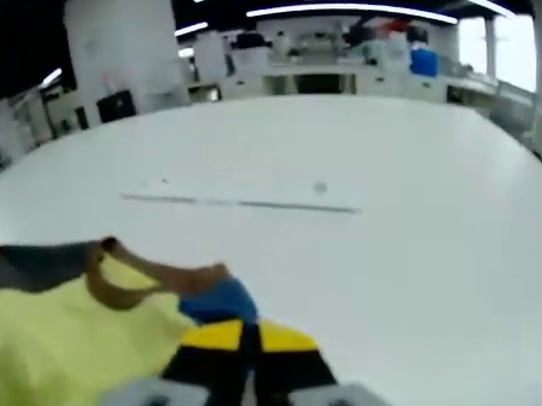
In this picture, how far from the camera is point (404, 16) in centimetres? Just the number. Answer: 321.7
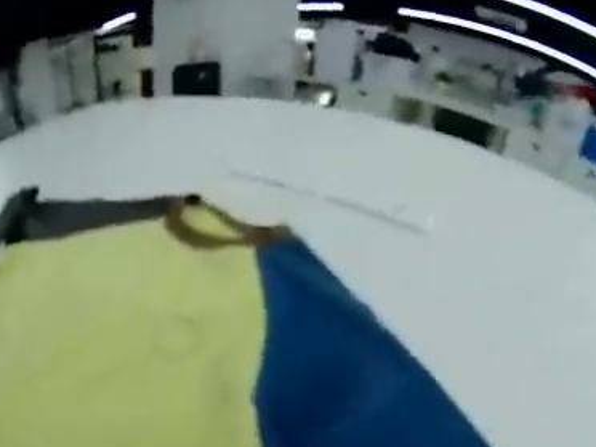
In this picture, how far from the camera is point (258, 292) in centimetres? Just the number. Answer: 22.3
